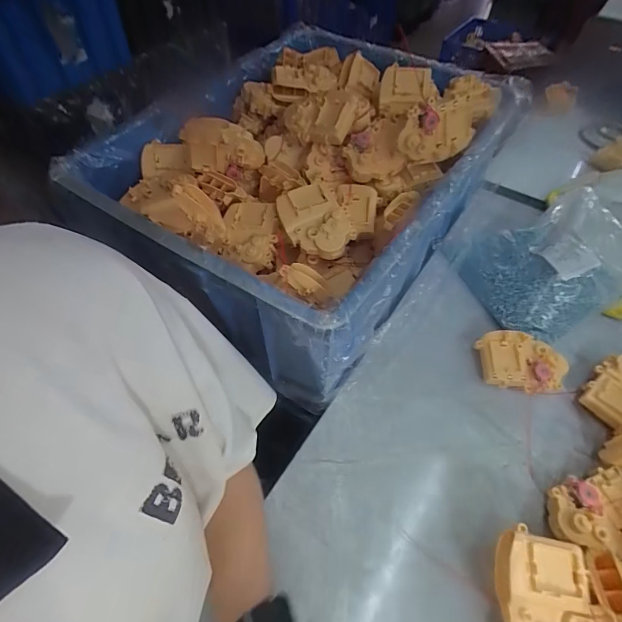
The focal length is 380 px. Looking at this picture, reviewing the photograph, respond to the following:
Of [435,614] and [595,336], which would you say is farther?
[595,336]

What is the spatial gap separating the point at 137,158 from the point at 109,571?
0.483 meters

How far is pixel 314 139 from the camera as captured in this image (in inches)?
19.63

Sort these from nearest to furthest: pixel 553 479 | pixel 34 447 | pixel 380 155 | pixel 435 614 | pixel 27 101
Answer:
pixel 34 447, pixel 435 614, pixel 553 479, pixel 380 155, pixel 27 101

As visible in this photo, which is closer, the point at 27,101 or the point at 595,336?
the point at 595,336

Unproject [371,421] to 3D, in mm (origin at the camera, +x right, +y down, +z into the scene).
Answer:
(72, 130, 445)

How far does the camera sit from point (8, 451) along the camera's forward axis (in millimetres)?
156

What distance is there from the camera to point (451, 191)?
423mm

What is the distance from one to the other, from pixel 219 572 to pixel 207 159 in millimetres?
446

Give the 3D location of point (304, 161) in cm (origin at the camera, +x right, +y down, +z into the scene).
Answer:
(-0.9, -19.7, 49.7)

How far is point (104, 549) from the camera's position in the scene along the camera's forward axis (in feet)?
0.623

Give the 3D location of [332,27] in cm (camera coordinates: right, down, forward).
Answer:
(3.6, -48.5, 64.7)

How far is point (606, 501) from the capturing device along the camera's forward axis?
0.370 metres

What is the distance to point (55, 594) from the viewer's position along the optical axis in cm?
17.1

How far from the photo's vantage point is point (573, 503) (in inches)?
14.50

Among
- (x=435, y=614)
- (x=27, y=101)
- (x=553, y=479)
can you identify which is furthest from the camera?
(x=27, y=101)

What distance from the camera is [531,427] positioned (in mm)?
438

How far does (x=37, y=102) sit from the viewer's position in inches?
41.95

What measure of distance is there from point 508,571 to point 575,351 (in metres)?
0.319

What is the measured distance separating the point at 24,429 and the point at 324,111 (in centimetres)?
49.4

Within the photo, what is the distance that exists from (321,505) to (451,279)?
343mm

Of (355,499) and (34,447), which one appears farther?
(355,499)

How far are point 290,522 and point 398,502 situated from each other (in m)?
0.113
